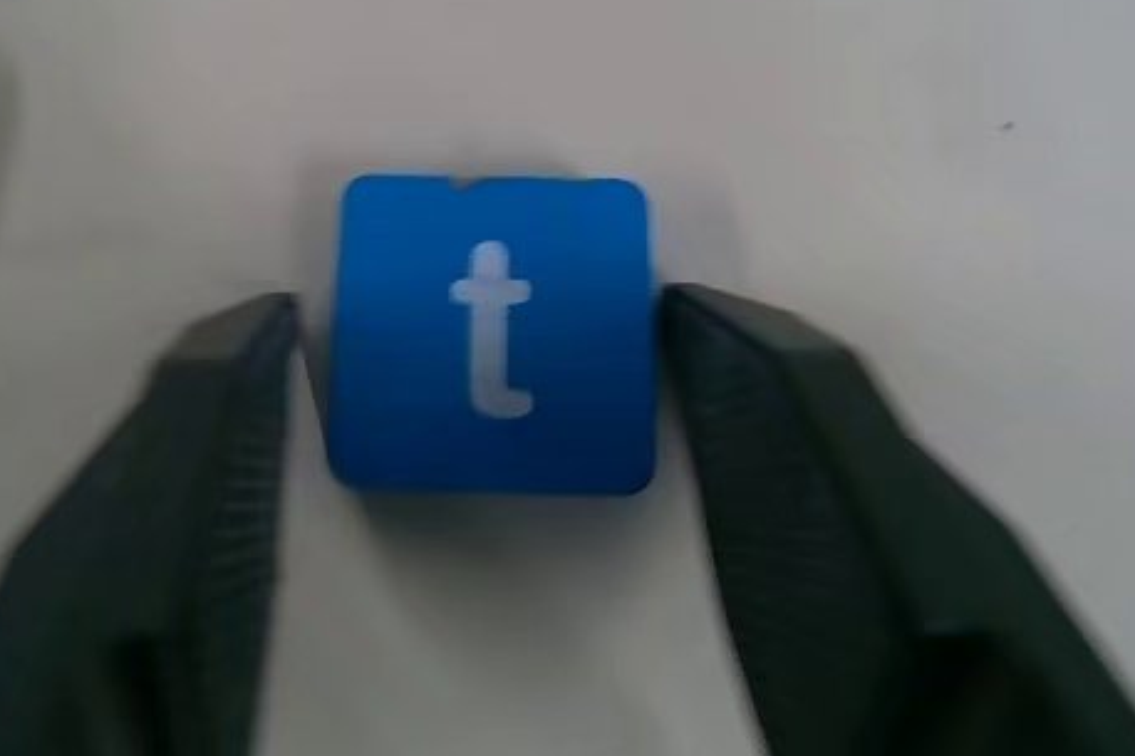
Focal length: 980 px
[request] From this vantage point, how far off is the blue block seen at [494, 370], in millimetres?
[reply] 98 mm
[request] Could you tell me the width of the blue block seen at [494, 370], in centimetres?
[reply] 3.2 cm
